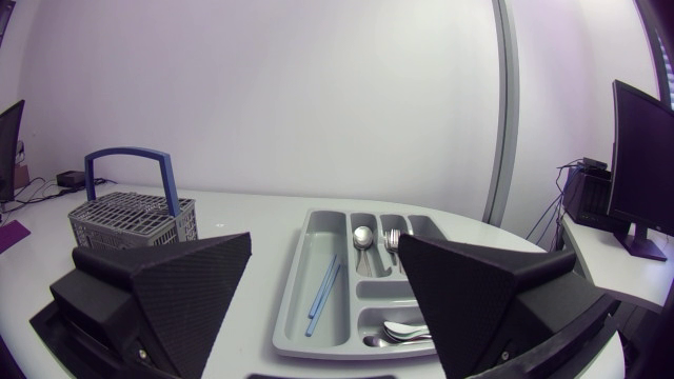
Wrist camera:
Point (137, 130) is how far from the camera?
73.6 cm
What's the range from the camera to point (177, 75)?
70.0 cm
Which sits in front relative to the camera, point (298, 55) or point (511, 274)?
point (511, 274)
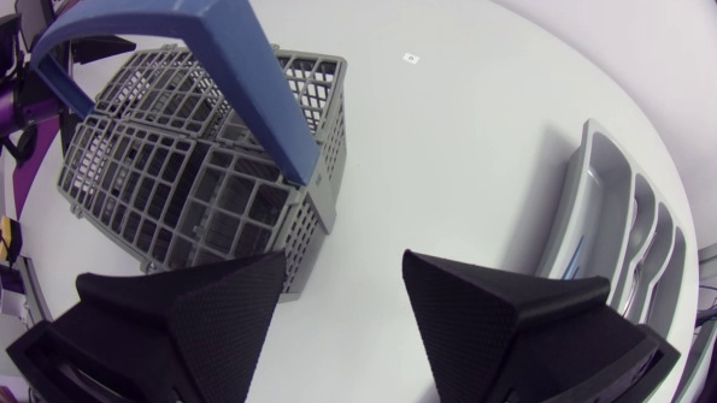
Point (357, 113) is how far from the camera?
27.3 cm
What's the range from the camera to point (372, 187)?
24.8 cm
Which sits in front relative to the camera, point (399, 79) or point (268, 345)?
point (268, 345)
